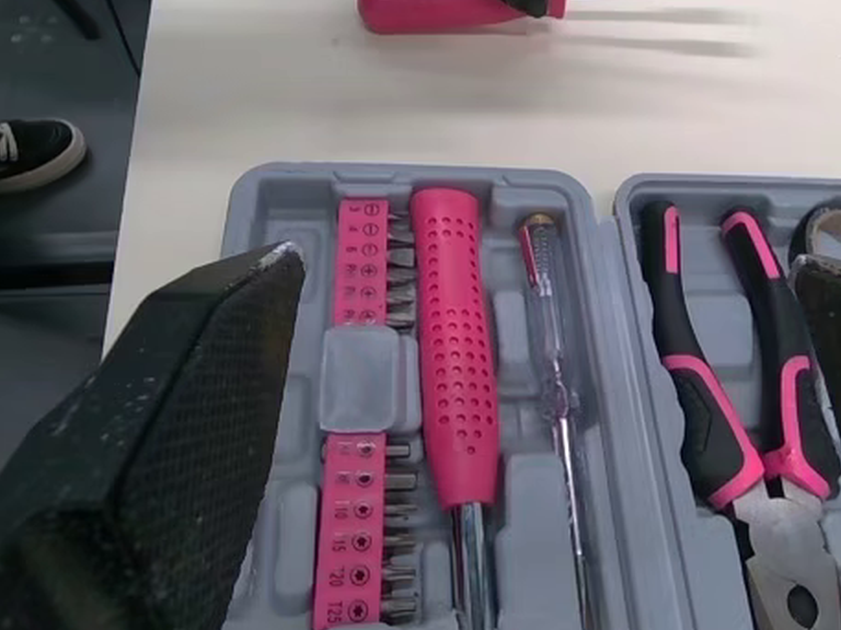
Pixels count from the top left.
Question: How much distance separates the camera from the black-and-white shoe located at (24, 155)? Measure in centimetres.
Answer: about 97.7 cm

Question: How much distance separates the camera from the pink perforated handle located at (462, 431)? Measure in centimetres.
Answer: about 19.8 cm

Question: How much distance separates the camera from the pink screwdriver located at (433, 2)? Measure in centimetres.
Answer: about 29.4 cm

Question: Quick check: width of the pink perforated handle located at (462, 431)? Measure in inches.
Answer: about 0.8 in

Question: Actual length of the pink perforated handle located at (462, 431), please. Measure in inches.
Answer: about 3.8 in

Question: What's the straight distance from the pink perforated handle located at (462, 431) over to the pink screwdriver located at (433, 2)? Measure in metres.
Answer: about 0.176 m

